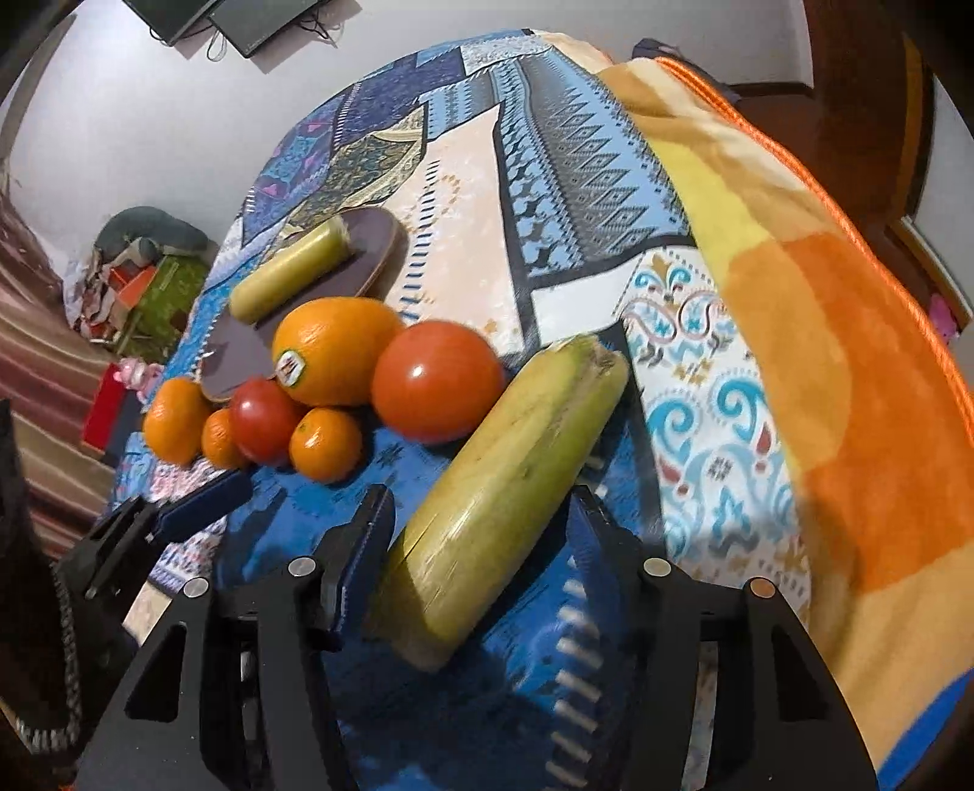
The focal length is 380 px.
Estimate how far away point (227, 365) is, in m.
0.24
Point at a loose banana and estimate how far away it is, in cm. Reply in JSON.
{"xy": [504, 487], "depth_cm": 9.8}
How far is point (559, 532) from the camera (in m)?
0.11
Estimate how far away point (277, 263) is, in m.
0.23
